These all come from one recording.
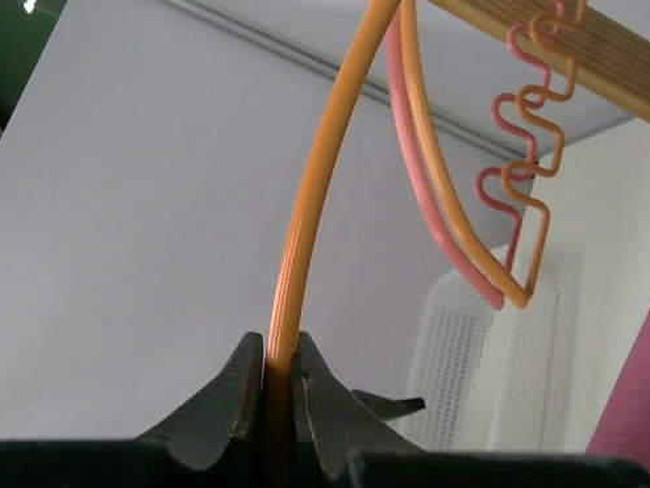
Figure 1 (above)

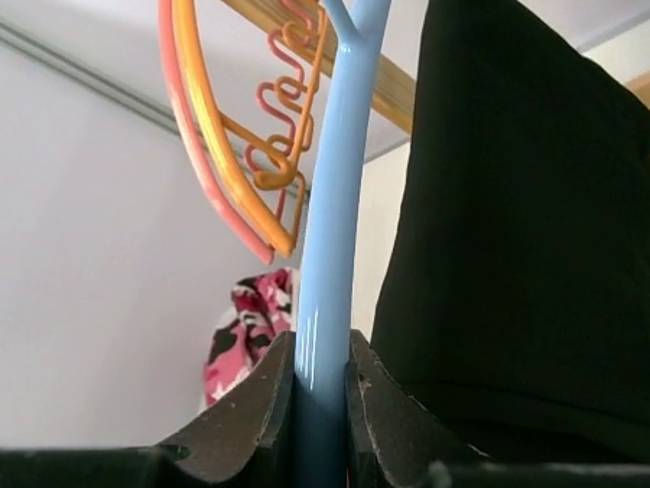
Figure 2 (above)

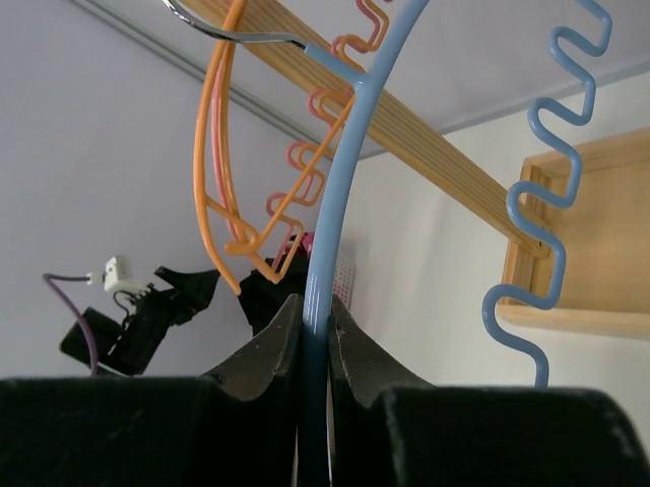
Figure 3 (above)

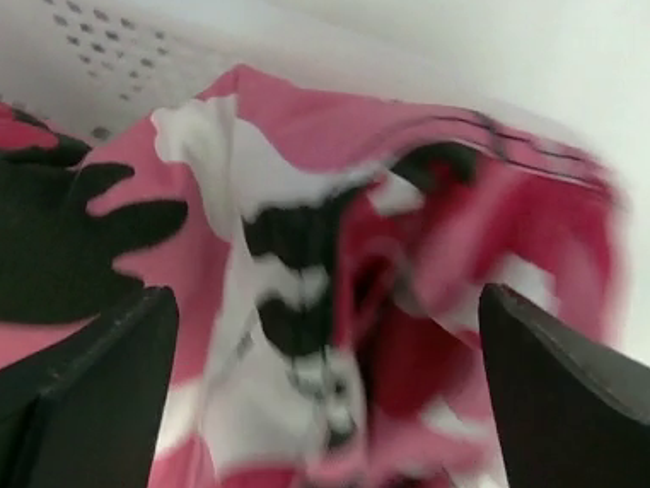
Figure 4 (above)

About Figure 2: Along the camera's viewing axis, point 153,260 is 1005 mm out.
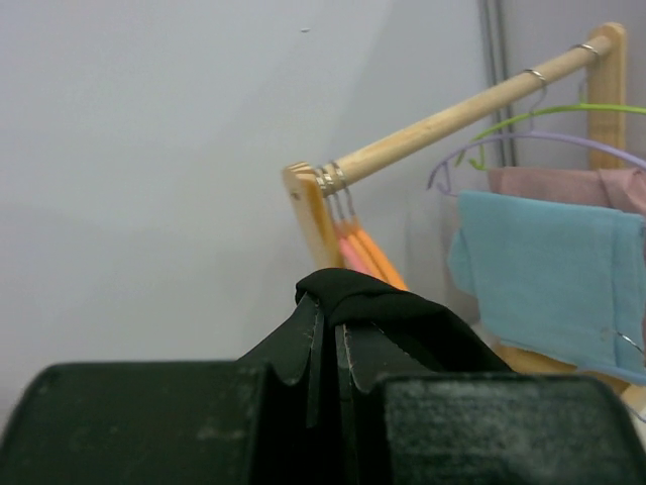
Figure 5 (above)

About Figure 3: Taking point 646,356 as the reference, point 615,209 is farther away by 76 mm.
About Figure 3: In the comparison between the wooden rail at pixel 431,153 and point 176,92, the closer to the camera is the wooden rail at pixel 431,153.
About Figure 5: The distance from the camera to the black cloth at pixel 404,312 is 123 mm.
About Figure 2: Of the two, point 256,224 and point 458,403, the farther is point 256,224.
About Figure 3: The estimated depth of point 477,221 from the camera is 663 mm.
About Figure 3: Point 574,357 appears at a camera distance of 467 mm.
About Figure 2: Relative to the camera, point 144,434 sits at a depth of 924 mm.
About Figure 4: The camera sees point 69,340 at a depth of 109 mm.
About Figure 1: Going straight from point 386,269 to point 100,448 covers 985 mm.
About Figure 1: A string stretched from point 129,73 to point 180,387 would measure 566 mm.
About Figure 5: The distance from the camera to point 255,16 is 583 mm.
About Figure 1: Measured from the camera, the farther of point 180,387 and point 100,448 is point 180,387.
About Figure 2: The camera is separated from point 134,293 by 971 mm.
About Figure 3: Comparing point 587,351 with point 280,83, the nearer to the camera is point 587,351.
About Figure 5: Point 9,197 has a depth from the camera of 506 mm.
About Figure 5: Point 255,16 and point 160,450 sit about 663 mm from each other.
